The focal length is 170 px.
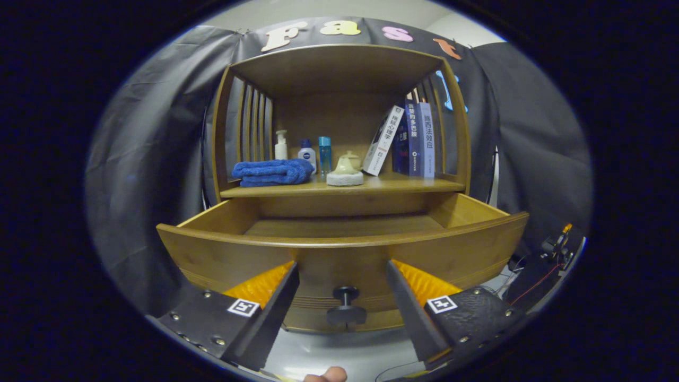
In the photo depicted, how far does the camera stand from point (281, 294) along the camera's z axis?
92mm

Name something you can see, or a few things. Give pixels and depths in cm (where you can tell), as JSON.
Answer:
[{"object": "slim blue bottle", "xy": [324, 154], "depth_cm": 54.5}, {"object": "bench", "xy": [402, 185], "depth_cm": 33.3}, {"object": "wooden cabinet", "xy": [340, 69], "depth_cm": 36.3}, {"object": "person", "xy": [325, 374]}]

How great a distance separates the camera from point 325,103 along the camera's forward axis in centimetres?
57.6

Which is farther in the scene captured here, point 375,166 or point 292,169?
point 375,166

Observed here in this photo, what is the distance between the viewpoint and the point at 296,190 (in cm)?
31.4

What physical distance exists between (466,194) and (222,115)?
0.578m

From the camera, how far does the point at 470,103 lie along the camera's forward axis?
61.8cm

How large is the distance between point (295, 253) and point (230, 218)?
0.891 feet

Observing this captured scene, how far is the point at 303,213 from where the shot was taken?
456 mm

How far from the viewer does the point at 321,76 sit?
40.2 cm

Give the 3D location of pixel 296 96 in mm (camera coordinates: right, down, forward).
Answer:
(-181, -459, 554)

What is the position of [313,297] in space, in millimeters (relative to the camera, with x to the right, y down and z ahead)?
(-31, 117, 150)

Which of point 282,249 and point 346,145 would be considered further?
point 346,145

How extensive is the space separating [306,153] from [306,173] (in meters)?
0.211

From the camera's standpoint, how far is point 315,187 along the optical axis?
32.9 cm

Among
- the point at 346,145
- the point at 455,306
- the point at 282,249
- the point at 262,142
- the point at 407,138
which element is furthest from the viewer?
the point at 346,145

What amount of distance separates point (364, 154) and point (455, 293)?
2.030ft

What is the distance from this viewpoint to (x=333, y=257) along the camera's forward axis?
0.137 meters
